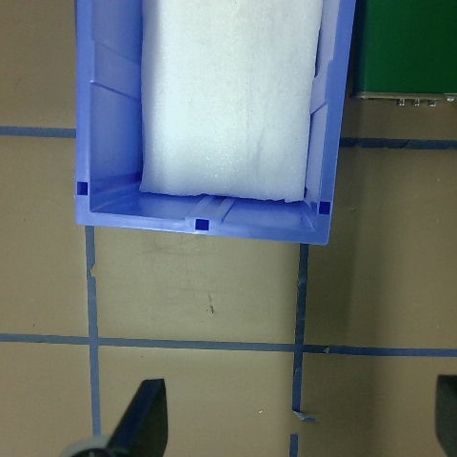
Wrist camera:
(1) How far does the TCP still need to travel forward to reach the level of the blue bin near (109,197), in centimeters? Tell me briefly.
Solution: About 23.1 cm.
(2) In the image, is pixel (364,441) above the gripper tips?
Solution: No.
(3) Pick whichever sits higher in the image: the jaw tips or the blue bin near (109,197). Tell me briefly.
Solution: The blue bin near (109,197) is higher in the image.
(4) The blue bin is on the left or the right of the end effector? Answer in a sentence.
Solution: I'm going with left.
